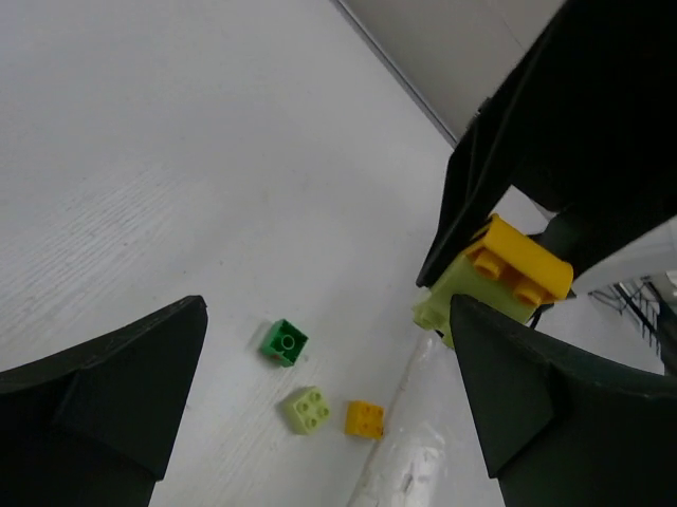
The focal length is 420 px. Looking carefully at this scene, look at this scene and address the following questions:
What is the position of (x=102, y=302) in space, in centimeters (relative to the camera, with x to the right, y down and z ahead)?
(-18.6, 3.4, 31.8)

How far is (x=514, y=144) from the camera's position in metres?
0.146

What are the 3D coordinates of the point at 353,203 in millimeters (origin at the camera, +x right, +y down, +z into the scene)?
(15, -70, 514)

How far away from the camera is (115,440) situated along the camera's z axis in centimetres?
9.2

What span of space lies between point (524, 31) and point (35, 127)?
631 mm

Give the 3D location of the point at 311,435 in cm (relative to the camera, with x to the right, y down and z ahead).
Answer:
(-2.8, 16.5, 38.6)

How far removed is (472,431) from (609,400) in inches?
19.64

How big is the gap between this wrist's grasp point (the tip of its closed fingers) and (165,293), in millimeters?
246

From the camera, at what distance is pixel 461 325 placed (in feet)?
0.452

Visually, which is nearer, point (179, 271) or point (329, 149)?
point (179, 271)

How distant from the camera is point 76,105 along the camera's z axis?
353 millimetres

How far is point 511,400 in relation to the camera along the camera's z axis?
0.098 m

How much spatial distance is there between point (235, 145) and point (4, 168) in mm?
199

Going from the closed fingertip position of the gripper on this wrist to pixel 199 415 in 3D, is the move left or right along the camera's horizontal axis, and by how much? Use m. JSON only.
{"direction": "left", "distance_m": 0.110}

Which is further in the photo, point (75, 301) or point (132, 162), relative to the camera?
point (132, 162)

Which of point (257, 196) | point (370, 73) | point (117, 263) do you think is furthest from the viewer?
point (370, 73)

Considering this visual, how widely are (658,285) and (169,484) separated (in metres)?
1.073

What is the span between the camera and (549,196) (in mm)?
190

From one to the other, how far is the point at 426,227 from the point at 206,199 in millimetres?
312

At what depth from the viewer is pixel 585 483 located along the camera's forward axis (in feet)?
0.235

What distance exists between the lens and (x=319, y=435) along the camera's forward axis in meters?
0.391

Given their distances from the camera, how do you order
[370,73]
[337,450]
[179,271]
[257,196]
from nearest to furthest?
[179,271] → [337,450] → [257,196] → [370,73]

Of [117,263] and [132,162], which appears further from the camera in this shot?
[132,162]

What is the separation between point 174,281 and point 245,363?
0.096 m

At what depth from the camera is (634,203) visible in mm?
141

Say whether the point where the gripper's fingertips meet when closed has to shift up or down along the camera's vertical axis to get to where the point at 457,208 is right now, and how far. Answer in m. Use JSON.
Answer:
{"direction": "up", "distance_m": 0.038}

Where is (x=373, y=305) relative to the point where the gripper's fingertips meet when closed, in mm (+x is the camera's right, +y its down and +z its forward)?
(43, 38, 332)
